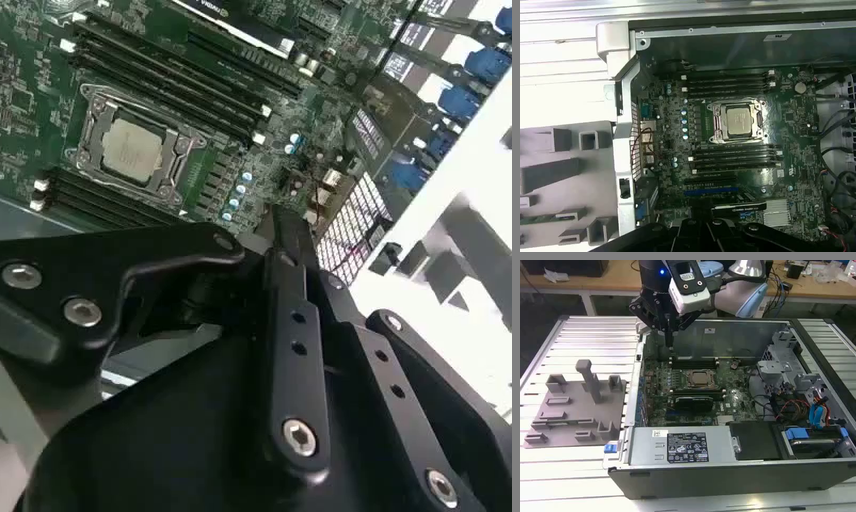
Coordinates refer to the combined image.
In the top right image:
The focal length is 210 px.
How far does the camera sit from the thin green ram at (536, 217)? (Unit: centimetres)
about 35.4 cm
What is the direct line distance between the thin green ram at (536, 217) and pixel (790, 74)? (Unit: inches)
about 20.0 in
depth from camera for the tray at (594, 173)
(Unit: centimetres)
about 36.3 cm
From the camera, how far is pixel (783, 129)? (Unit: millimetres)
about 361 mm
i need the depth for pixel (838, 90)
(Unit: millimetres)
about 375 mm
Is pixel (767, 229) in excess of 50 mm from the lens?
yes
